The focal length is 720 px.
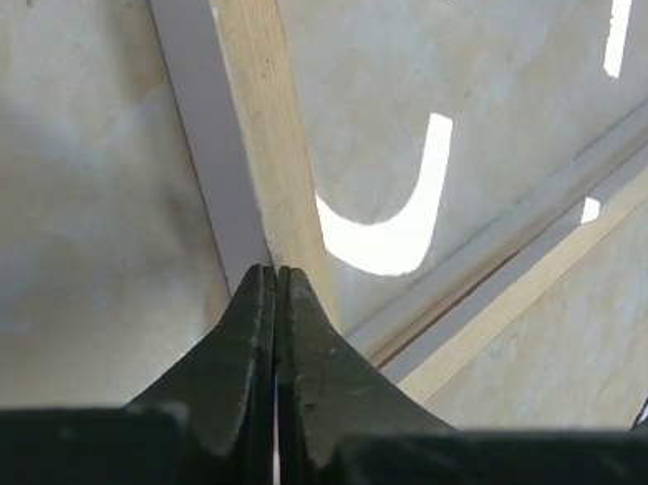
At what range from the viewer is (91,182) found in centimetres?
13.7

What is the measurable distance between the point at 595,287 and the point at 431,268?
12.6 cm

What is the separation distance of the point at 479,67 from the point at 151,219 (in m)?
0.114

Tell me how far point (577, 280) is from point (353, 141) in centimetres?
15.9

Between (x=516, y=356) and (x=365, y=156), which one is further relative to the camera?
(x=516, y=356)

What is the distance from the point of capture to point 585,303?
1.044 feet

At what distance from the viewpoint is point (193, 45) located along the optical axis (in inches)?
5.12

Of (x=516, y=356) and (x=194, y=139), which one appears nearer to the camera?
(x=194, y=139)

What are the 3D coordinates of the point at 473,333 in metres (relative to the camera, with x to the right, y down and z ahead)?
(0.047, 0.029, 0.234)

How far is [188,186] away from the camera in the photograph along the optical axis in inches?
6.03

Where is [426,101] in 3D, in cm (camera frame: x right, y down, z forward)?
(2.8, -4.0, 20.1)

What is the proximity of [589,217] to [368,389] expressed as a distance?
0.213 m

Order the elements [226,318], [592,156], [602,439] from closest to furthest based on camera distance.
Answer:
[602,439]
[226,318]
[592,156]

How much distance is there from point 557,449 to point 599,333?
32.6 cm

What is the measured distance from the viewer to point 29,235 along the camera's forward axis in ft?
0.430

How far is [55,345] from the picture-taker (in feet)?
0.467

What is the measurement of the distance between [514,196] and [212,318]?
125 mm

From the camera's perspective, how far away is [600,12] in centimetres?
25.2

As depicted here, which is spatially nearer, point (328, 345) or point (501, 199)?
point (328, 345)

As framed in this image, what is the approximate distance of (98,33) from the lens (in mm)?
128

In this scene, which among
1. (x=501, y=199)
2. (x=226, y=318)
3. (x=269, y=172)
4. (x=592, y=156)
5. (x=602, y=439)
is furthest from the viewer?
(x=592, y=156)

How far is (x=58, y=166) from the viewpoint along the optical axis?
131 millimetres

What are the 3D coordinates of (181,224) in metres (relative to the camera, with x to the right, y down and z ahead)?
(-0.031, -0.004, 0.155)
